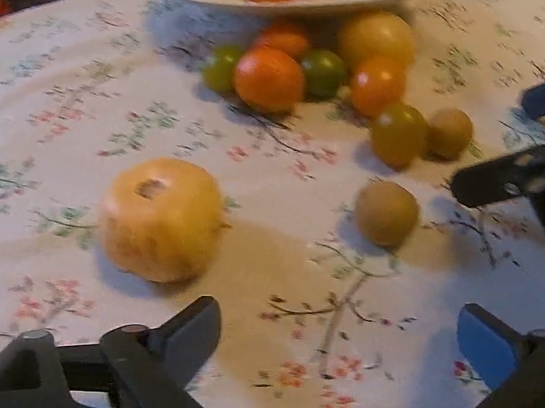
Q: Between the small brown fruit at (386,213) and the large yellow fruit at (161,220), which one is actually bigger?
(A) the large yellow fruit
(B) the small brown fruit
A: A
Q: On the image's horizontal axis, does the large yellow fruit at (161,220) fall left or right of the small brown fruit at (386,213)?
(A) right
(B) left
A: B
